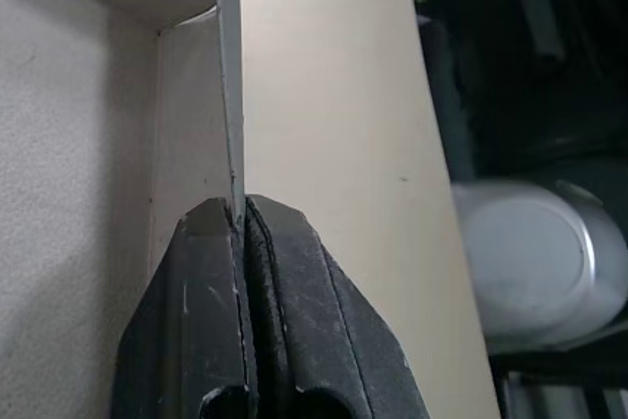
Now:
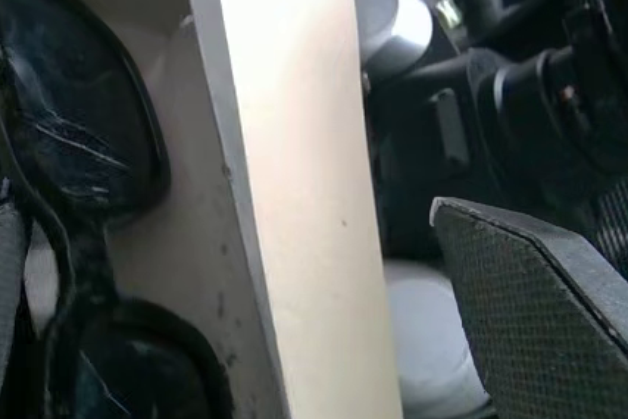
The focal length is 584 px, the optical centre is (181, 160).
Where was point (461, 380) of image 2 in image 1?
[577, 302]
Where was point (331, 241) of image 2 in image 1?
[389, 204]
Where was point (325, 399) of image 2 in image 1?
hidden
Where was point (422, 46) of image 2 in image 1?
out of view
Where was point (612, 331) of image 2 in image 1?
on the gripper
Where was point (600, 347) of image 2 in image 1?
on the gripper
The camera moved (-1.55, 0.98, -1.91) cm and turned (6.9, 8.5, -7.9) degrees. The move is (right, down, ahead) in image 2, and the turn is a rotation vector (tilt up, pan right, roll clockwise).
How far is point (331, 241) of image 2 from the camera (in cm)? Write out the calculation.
Match in image 1: (389, 204)
Lens distortion: small
Corrected for the turn = (389, 204) rotated by (-6.9, -8.5, 7.9) degrees = (286, 294)
Parallax in y = 294 - 241 = 53 px
Pixels from centre = 294 - 160 = 134 px
Depth = (focal length * move down - pixels from centre * move ahead) / parallax = (584 * 0.98 - 134 * (-1.91)) / 53 = (572.32 - (-255.94)) / 53 = 828.26 / 53 = 15.6 cm
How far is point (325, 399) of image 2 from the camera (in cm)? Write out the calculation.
Match in image 1: hidden, so can't triangulate
Estimated depth: about 13.6 cm
